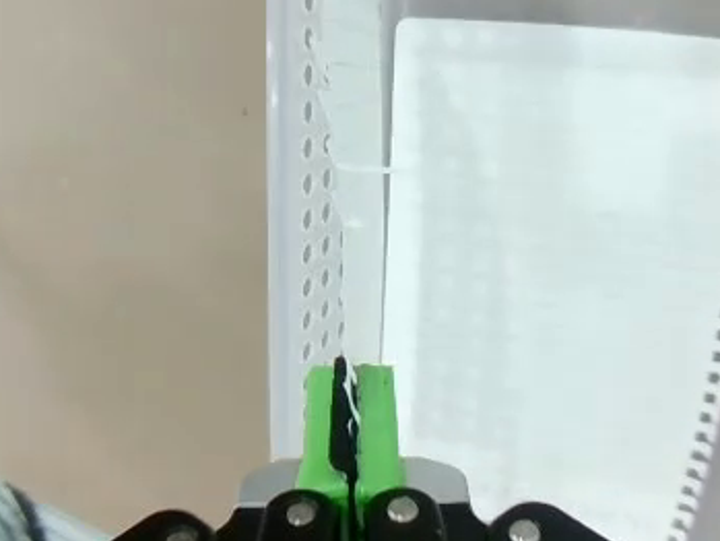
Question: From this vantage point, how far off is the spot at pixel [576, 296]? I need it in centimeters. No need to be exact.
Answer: 28

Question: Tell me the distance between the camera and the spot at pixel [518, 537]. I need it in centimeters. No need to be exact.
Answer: 9

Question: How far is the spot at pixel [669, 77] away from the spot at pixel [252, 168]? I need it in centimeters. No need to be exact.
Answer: 18

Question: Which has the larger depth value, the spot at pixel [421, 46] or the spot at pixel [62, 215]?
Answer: spot at pixel [62, 215]

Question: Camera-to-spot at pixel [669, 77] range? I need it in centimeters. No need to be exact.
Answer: 24

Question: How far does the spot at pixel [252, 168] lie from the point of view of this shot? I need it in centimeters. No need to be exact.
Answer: 33

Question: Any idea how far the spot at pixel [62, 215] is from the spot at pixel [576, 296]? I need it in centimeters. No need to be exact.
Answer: 27

